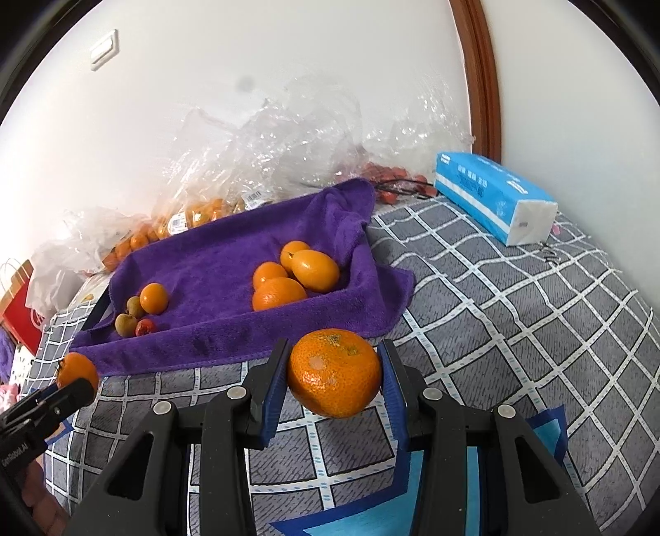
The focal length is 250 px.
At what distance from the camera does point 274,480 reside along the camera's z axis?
4.04 inches

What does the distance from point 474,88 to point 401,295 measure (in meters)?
0.53

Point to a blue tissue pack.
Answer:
(495, 202)

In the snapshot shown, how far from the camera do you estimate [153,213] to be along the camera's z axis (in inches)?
15.93

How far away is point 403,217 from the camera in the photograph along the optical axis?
0.29 metres

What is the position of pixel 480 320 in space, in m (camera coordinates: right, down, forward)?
(0.098, 0.026, 0.149)

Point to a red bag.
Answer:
(19,313)

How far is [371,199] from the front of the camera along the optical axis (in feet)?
1.07

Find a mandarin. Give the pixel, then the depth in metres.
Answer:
(334, 373), 0.093 metres

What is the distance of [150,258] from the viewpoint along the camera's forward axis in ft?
1.01

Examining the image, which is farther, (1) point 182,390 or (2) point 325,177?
(2) point 325,177

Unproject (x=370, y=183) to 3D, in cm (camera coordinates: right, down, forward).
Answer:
(4.8, -13.2, 32.1)

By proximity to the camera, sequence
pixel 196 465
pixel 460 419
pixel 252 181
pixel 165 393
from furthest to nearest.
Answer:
pixel 252 181 → pixel 165 393 → pixel 196 465 → pixel 460 419

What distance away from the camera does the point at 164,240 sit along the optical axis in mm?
312

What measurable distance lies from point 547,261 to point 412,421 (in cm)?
23.3

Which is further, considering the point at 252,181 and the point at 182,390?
the point at 252,181

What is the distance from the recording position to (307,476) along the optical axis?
10.4cm

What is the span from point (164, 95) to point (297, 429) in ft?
1.92

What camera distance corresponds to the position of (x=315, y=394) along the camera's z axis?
0.302ft

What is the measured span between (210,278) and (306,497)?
240 millimetres
